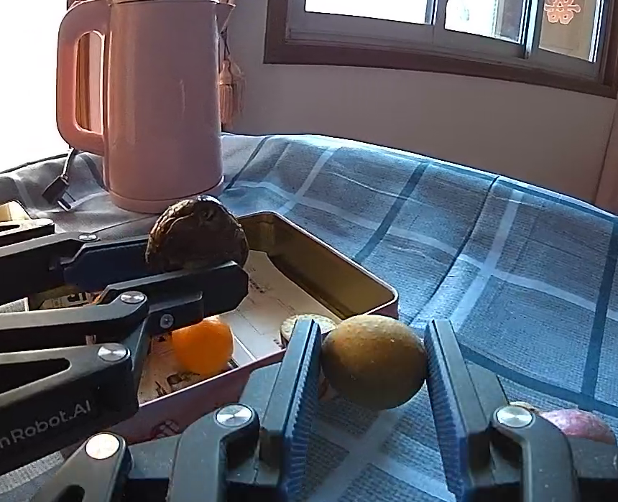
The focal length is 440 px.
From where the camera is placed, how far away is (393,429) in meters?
0.215

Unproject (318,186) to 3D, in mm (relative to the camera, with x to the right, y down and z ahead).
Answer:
(10, -67, 455)

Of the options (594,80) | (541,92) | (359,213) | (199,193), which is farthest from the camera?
(594,80)

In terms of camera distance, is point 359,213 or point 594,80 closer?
point 359,213

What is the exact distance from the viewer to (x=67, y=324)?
10.4cm

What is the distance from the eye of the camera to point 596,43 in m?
1.680

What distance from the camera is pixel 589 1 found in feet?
5.284

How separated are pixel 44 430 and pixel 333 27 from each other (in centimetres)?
133.3

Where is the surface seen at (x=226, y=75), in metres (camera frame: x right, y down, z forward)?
(-0.212, -0.423, 1.005)

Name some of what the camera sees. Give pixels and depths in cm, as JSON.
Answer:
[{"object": "reddish fruit", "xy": [575, 424], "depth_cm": 13.8}, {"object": "orange", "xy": [203, 340], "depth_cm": 23.6}, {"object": "tray", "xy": [335, 270], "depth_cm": 29.7}, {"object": "round yellow-green fruit", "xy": [376, 362], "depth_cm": 11.0}]

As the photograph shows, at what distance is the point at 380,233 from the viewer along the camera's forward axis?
15.58 inches

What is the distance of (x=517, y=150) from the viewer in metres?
1.671

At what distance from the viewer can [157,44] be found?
382mm

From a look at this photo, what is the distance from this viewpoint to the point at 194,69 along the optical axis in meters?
0.412

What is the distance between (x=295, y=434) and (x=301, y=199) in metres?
0.380

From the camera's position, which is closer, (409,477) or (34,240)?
(34,240)

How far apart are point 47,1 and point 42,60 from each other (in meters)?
0.158

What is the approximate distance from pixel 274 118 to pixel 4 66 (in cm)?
79.9
